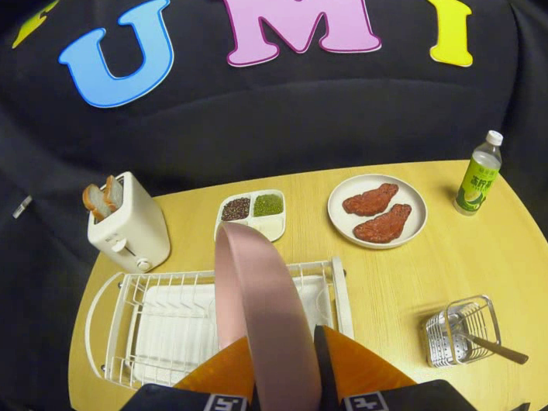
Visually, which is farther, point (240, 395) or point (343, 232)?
point (343, 232)

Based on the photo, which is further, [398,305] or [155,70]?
[155,70]

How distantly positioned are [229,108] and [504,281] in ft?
2.376

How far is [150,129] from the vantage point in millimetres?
582

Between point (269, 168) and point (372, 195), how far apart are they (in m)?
0.303

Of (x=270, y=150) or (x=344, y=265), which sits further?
(x=270, y=150)

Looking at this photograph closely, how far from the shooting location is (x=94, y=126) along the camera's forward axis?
1.770 ft

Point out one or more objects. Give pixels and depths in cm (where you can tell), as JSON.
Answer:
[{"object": "pink plate", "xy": [259, 304]}, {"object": "small wire basket", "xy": [462, 324]}, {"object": "green bottle", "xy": [478, 174], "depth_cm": 36.1}, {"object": "white wire dish rack", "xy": [158, 319]}, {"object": "white toaster", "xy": [129, 228], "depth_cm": 41.1}, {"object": "spoon", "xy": [495, 349]}]

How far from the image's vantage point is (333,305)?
358 mm

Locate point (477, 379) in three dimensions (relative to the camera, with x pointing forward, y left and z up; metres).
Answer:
(0.190, -0.301, -0.291)

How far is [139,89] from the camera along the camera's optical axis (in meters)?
0.493

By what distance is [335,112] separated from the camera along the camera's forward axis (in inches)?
22.84

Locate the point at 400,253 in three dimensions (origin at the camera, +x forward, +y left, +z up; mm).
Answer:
(409, -226, -95)

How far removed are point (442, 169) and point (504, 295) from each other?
1.306ft

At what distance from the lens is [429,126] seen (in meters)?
0.597

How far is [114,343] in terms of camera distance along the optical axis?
0.981 ft

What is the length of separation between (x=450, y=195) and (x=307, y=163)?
38.6 centimetres

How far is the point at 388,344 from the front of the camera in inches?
11.51
